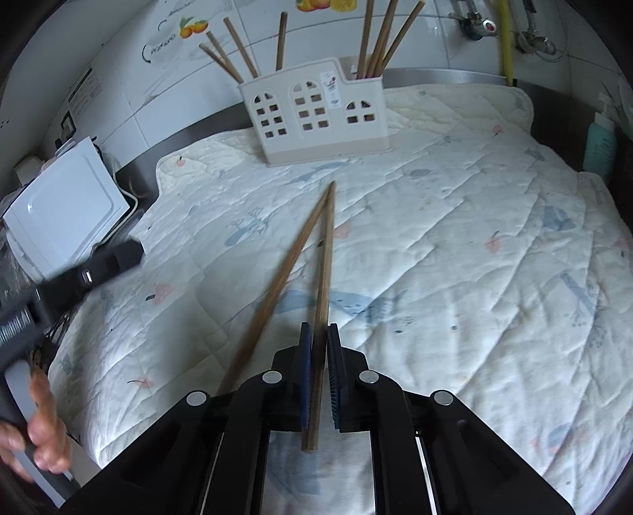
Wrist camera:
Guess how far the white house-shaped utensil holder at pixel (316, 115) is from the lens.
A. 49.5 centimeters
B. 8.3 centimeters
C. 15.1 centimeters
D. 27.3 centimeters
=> D.
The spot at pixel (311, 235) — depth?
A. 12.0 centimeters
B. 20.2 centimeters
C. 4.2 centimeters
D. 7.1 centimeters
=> B.
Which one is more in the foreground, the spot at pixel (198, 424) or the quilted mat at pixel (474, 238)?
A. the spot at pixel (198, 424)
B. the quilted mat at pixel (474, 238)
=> A.
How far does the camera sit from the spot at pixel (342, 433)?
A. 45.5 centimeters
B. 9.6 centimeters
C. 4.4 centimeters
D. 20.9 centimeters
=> B.
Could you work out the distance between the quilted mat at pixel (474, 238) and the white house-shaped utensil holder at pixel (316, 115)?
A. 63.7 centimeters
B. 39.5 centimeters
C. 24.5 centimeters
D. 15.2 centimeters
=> C.
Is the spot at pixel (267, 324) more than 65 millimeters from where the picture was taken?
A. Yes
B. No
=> A.
